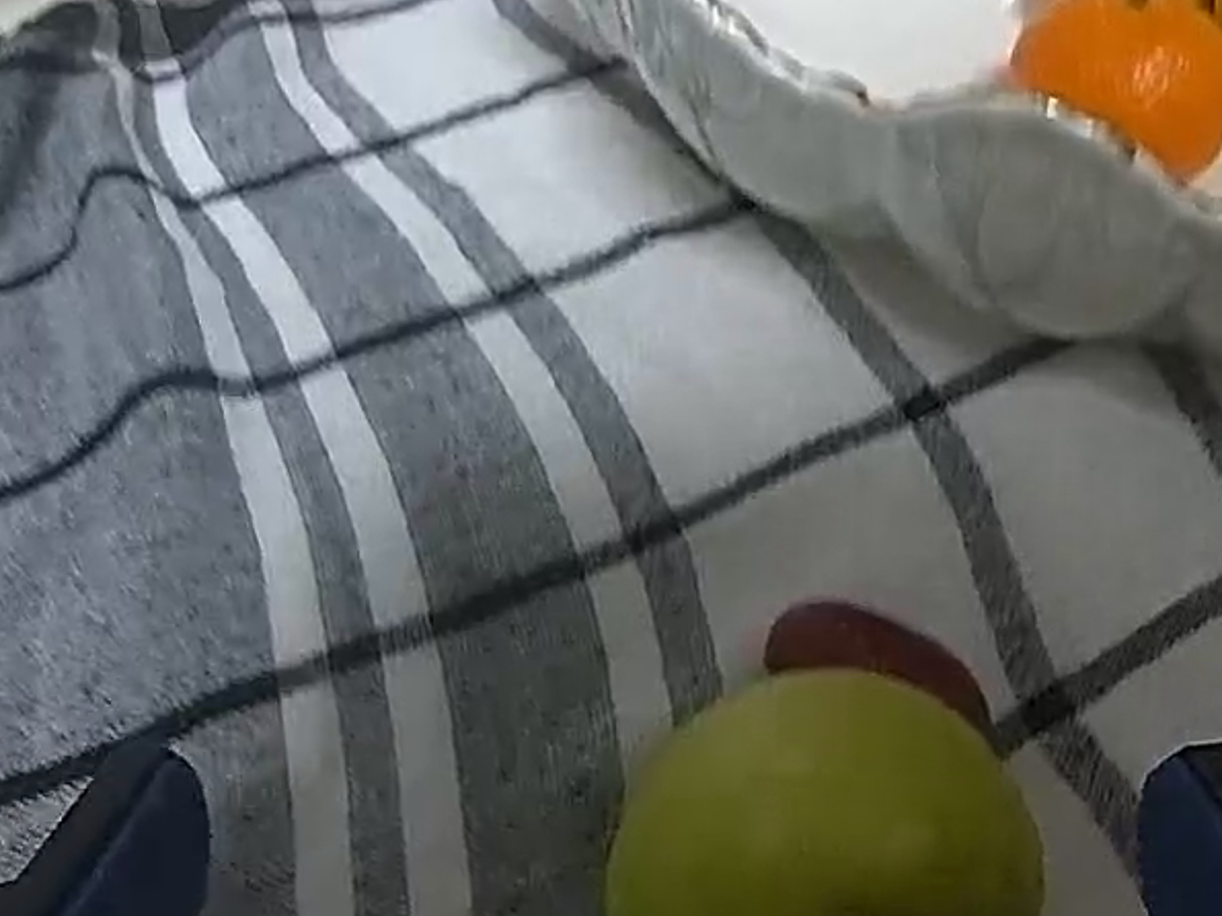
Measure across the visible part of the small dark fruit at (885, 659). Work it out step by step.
True span ≈ 3.0 cm
Edges: (771, 627), (978, 685)
Apparent span = √((978 - 771)² + (685 - 627)²) = 215 px
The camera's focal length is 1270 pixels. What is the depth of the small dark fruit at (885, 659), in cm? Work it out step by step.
Depth = focal length · true span / apparent span = 1270 · 3.0 / 215 = 17.7 cm
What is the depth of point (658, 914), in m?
0.120
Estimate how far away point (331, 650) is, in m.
0.183
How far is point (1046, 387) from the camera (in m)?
0.221
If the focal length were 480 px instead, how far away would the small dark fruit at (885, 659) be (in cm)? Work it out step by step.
Depth = focal length · true span / apparent span = 480 · 3.0 / 215 = 6.7 cm
